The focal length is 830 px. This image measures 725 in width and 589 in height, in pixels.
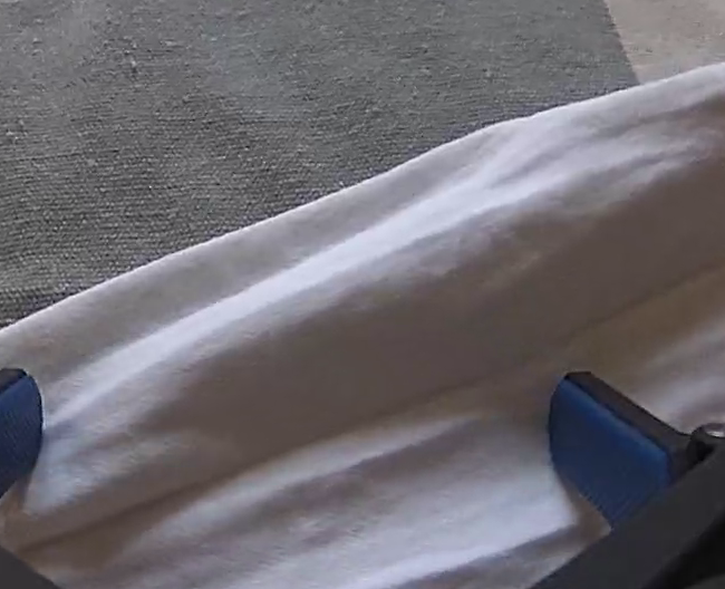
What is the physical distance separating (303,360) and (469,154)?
0.199ft

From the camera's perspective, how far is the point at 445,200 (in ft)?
0.56

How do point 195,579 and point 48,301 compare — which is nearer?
point 195,579

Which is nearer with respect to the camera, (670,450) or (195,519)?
(670,450)

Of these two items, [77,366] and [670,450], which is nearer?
[670,450]

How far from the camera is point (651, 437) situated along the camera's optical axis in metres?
0.11

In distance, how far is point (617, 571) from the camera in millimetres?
73

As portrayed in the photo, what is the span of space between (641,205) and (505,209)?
0.098ft

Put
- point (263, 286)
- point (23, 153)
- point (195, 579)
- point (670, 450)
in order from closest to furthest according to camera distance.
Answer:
1. point (670, 450)
2. point (195, 579)
3. point (263, 286)
4. point (23, 153)

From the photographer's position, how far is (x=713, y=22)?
0.21 m

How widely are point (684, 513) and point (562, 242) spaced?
0.287 feet

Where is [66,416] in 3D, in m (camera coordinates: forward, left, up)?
(0.147, 0.054, -0.024)

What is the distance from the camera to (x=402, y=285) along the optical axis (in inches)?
6.13

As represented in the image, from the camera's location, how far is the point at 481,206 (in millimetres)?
163

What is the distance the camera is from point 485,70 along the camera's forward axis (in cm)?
20.1

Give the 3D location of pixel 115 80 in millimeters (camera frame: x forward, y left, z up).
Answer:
(198, 62, 53)

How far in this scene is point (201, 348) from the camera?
150 mm

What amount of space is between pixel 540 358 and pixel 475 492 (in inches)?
1.17

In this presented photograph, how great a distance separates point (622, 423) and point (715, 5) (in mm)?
157

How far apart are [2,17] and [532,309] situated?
16.5 cm

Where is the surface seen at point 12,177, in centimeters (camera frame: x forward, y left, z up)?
(18.3, 8.3, 2.6)

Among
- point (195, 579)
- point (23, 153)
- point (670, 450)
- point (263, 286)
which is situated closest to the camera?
point (670, 450)

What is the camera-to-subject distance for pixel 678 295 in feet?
0.55
